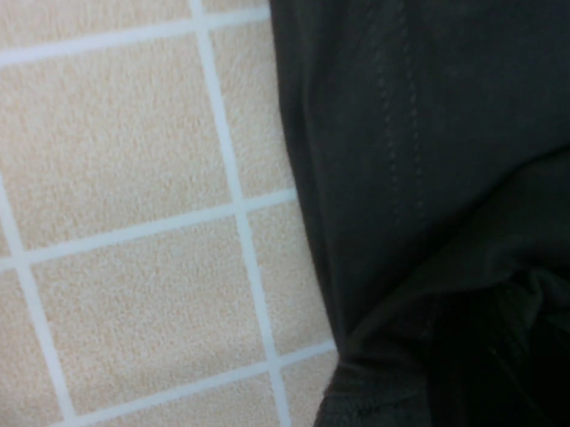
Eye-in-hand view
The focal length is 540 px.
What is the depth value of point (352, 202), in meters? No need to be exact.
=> 0.13
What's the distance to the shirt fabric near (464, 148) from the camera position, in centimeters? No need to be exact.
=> 13
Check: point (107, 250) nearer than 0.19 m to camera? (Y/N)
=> Y
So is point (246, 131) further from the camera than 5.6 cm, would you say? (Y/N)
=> Y
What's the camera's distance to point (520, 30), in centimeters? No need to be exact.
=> 13
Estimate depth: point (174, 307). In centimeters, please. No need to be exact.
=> 12
